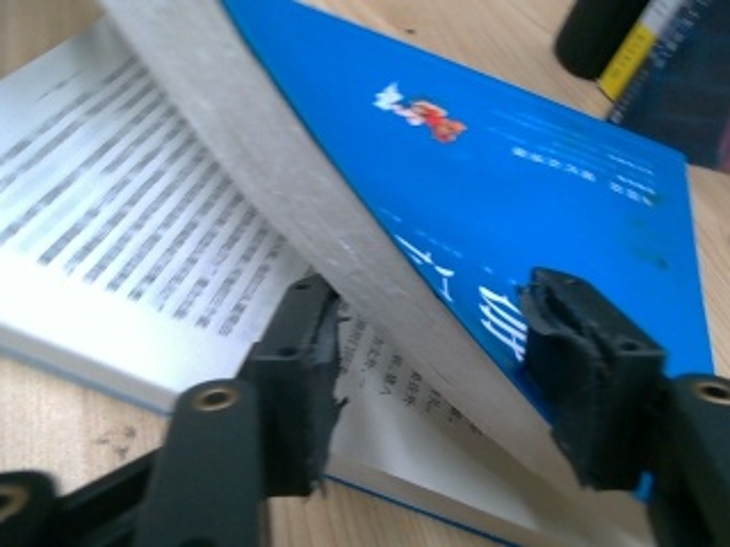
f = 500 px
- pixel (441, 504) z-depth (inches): 5.2
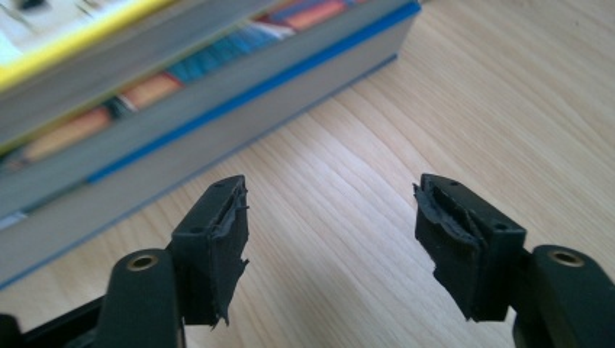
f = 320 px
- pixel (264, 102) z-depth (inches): 5.5
